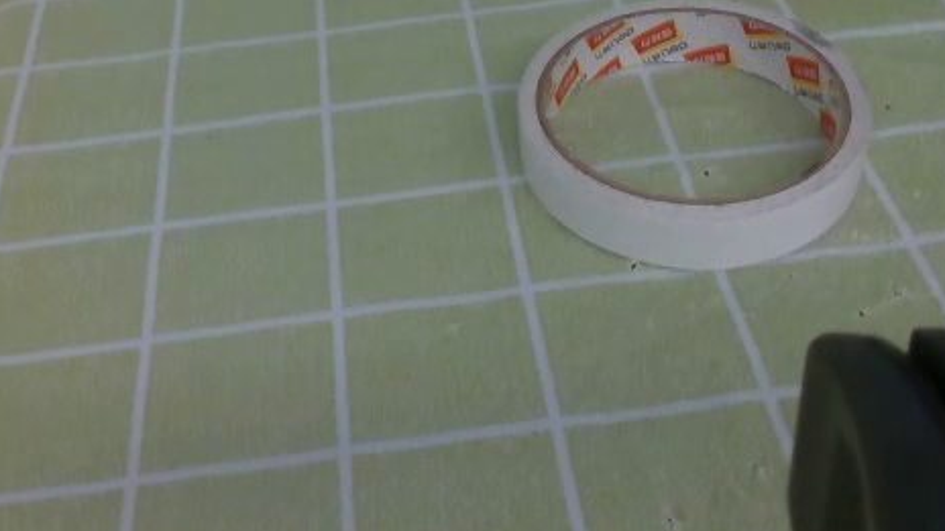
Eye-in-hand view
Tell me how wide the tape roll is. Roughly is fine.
90mm.

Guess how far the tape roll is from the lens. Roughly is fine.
311mm.

